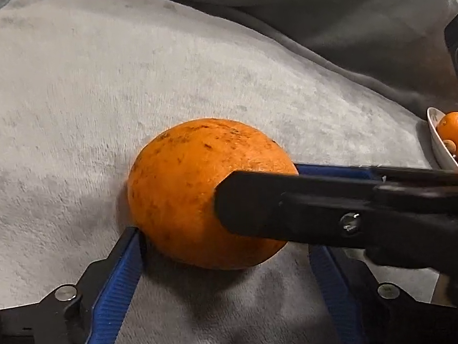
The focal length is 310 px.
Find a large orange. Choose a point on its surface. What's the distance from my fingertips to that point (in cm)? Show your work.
Where the fingertips would meet: pixel (228, 231), depth: about 13.1 cm
Large orange: pixel (175, 174), depth: about 9.9 cm
Ahead = object depth - fingertip depth = 9.9 - 13.1 = -3.2 cm
Right of the fingertips: about -1.7 cm
Down from the fingertips: about -2.7 cm
Total distance = sqrt(ahead^2 + right^2 + down^2) = sqrt((-3.2)^2 + (-1.7)^2 + (-2.7)^2) = 4.5 cm
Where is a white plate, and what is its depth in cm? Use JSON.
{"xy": [444, 159], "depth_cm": 30.3}
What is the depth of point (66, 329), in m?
0.06
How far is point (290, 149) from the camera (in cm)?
21.3
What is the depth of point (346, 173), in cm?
14.0
